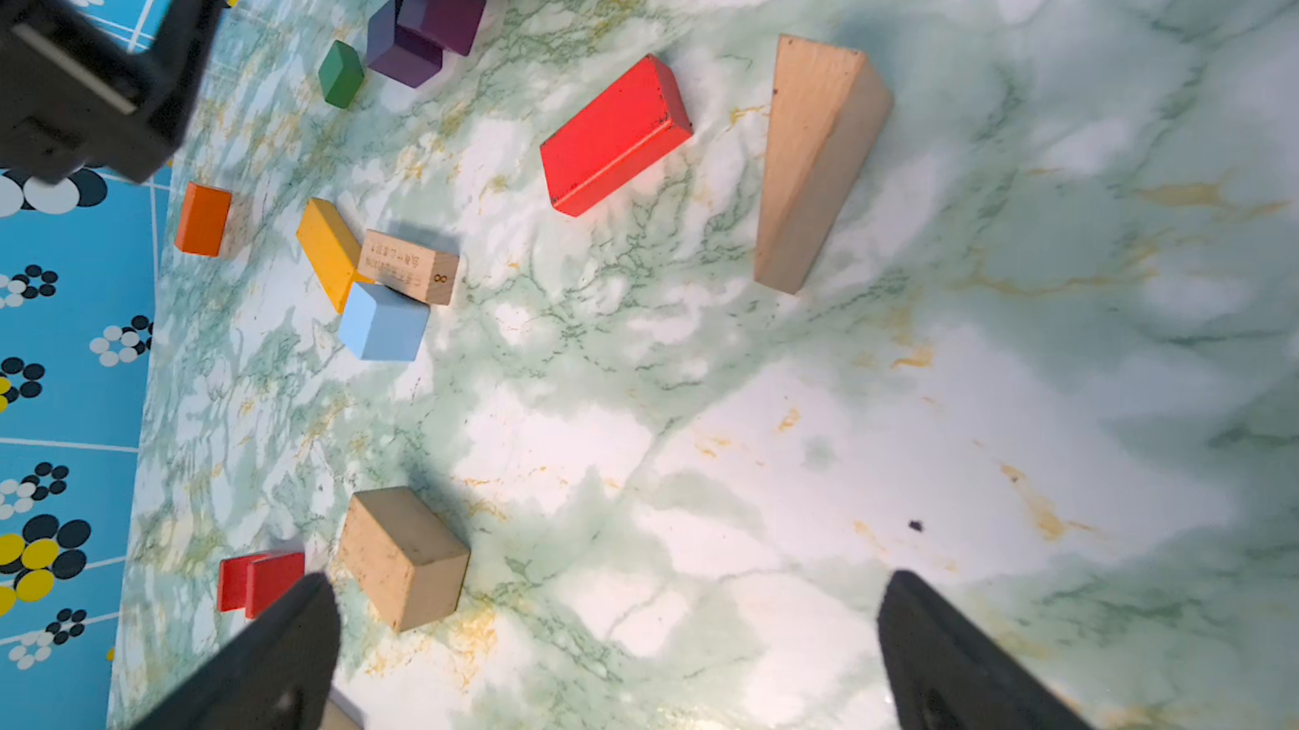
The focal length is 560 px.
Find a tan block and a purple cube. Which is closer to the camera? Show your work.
Tan block: pixel (403, 555), depth ≈ 22.9 cm
Purple cube: pixel (441, 8), depth ≈ 27.9 cm
Depths: 22.9 < 27.9
Closer: tan block
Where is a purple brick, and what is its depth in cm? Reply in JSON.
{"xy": [403, 57], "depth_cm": 30.3}
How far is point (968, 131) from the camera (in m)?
0.15
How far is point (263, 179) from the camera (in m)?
0.46
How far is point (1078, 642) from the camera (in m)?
0.12
